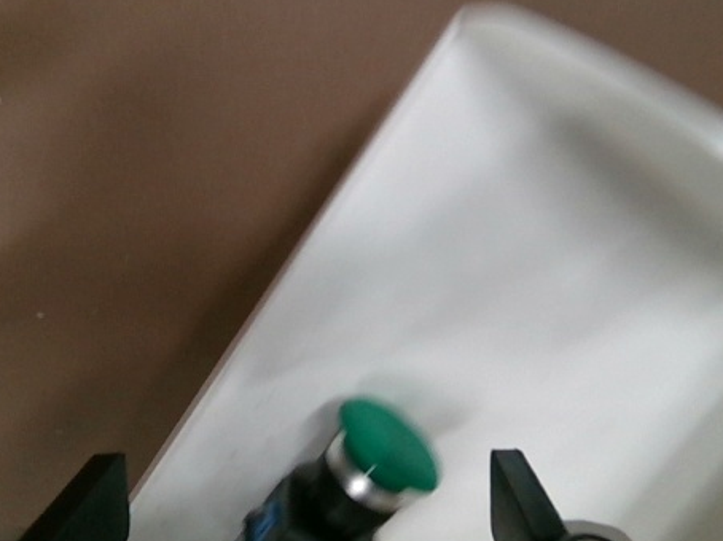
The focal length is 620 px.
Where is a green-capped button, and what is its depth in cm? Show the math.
Position in the image: (386, 447)
Edges: (341, 406), (433, 489)
Apparent size = √((433 − 341)² + (489 − 406)²) = 124 px
Physical size ≈ 3.8 cm
Depth = focal length × physical size / apparent size = 620 × 3.8 / 124 = 19.0 cm
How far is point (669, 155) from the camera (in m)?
0.202
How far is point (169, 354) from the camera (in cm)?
29.0
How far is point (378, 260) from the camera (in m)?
0.203
